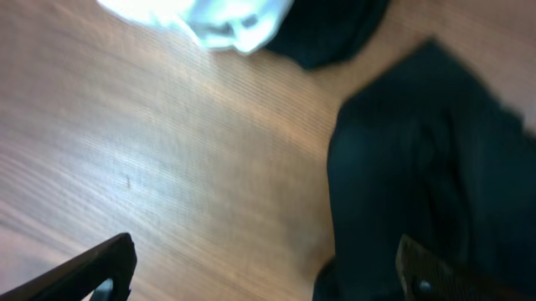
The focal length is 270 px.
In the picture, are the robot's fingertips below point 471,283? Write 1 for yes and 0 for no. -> 0
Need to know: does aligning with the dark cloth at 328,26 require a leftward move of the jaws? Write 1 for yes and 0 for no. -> 0
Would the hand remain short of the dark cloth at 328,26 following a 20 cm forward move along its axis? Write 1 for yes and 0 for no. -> 0
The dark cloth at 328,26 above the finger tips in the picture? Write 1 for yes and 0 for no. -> 1
